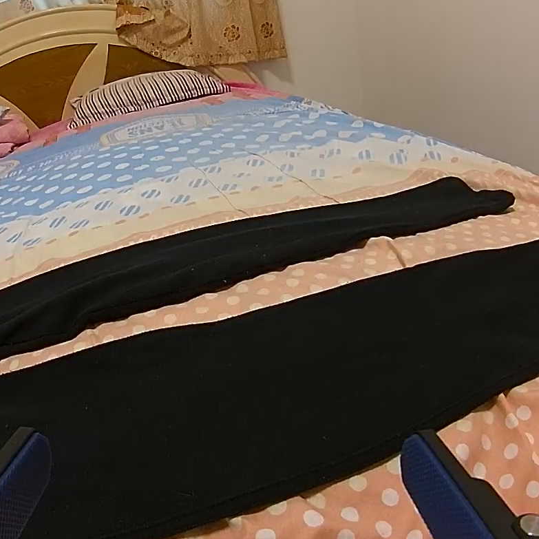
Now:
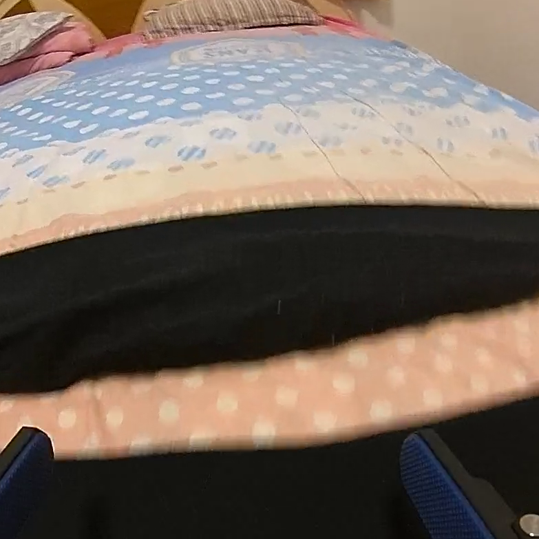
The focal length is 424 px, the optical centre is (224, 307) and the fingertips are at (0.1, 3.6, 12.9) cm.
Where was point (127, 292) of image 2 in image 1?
[104, 280]
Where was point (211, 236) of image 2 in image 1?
[151, 251]
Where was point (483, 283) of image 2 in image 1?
[325, 243]
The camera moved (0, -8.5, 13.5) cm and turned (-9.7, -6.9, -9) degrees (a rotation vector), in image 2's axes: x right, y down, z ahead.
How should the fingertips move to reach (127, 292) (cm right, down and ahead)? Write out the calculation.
Match in image 1: (104, 280)
Lens distortion: small
With the camera's turn undone = (104, 280) rotated by (9.7, 6.9, 9) degrees = (166, 194)
Shift in y = 194 - 292 = -98 px
Pixels from centre = 194 - 307 = -113 px
Depth = (focal length × move down - pixels from centre × move ahead) / shift = (424 × (-8.5) - (-113) × 13.5) / (-98) = (-3604 - (-1525.5)) / (-98) = -2078.5 / (-98) = 21.2 cm
Right of the camera = (x - centre x) × depth / focal length = (127 - 224) × 21.2 / 424 = -4.9 cm
Down from the camera = (y - centre y) × depth / focal length = (292 - 307) × 21.2 / 424 = -0.8 cm
From the fingertips = (right, down, depth) - fingertips = (-4.9, -0.8, 21.2) - (0.1, 3.6, 12.9) = (-5.0, -4.4, 8.3) cm
Between the fingers? no
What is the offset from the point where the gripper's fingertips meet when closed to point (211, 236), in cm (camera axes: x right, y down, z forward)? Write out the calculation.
Match in image 1: (151, 251)
Lens distortion: small
With the camera's turn undone = (151, 251) rotated by (9.7, 6.9, 9) degrees = (216, 170)
Shift in y = 170 - 236 = -66 px
Pixels from centre = 170 - 307 = -137 px
Depth = (focal length × move down - pixels from centre × move ahead) / shift = (424 × (-8.5) - (-137) × 13.5) / (-66) = (-3604 - (-1849.5)) / (-66) = -1754.5 / (-66) = 26.6 cm
Right of the camera = (x - centre x) × depth / focal length = (211 - 224) × 26.6 / 424 = -0.8 cm
Down from the camera = (y - centre y) × depth / focal length = (236 - 307) × 26.6 / 424 = -4.5 cm
From the fingertips = (right, down, depth) - fingertips = (-0.8, -4.5, 26.6) - (0.1, 3.6, 12.9) = (-0.9, -8.1, 13.7) cm
Between the fingers? no
